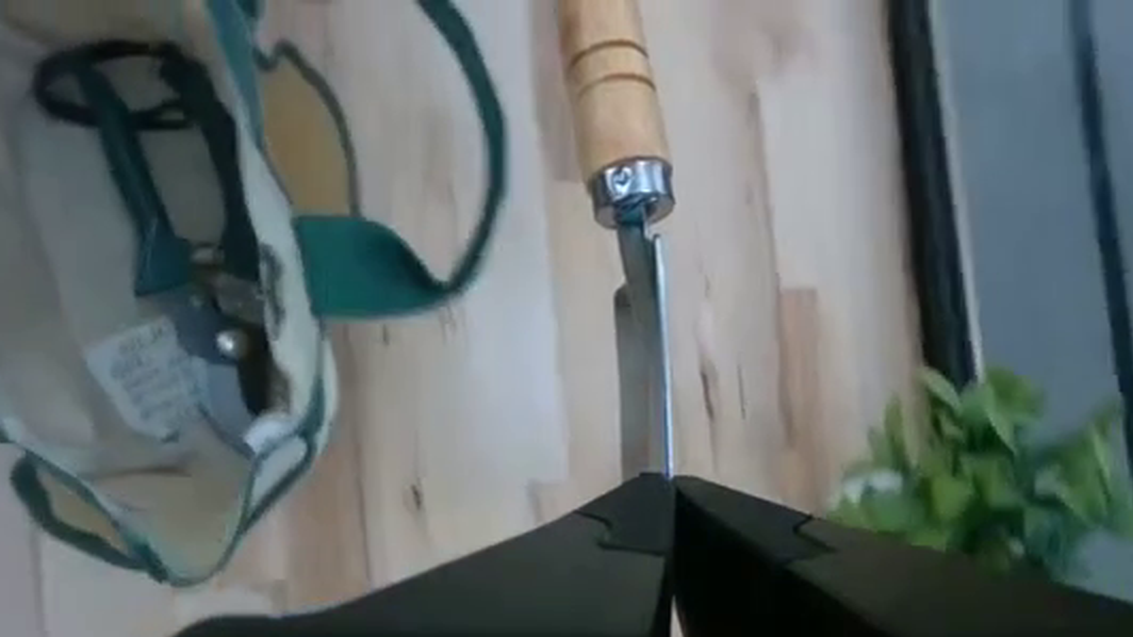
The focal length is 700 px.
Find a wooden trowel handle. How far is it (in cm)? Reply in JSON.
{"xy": [616, 109], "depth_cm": 12.4}
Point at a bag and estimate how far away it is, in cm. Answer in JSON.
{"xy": [133, 284], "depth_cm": 29.1}
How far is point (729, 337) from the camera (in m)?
0.378
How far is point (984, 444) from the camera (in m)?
0.284
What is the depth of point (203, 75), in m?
0.295
